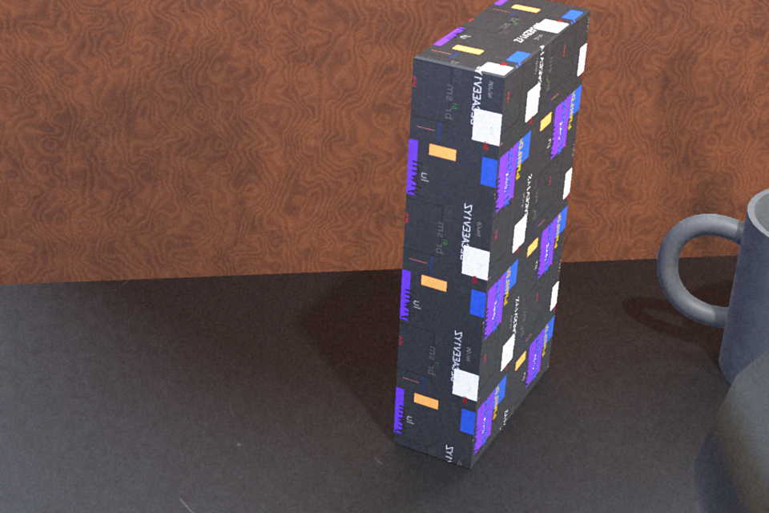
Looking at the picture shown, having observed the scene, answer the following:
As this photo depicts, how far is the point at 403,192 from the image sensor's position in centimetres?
79.6

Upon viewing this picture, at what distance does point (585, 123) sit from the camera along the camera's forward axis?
792mm

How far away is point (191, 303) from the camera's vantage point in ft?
2.200

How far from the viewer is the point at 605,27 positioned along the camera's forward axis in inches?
30.09

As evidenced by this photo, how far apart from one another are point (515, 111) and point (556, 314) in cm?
20.0

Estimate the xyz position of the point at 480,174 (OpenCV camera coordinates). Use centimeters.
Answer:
(3.6, -3.0, 49.9)

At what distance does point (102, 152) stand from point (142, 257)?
7.1 cm

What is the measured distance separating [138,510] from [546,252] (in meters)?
0.202

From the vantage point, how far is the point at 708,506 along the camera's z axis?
256mm

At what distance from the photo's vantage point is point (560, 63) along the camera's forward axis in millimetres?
530

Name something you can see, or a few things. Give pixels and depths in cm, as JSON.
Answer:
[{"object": "mug", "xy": [746, 287], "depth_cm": 60.4}]

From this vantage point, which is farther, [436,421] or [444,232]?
[436,421]

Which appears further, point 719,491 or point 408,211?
point 408,211

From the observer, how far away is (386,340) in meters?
0.648

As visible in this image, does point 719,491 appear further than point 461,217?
No

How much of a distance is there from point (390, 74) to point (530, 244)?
0.232 meters

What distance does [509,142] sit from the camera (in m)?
0.499

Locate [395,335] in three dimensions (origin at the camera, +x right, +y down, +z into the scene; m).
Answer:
(0.005, 0.038, 0.652)
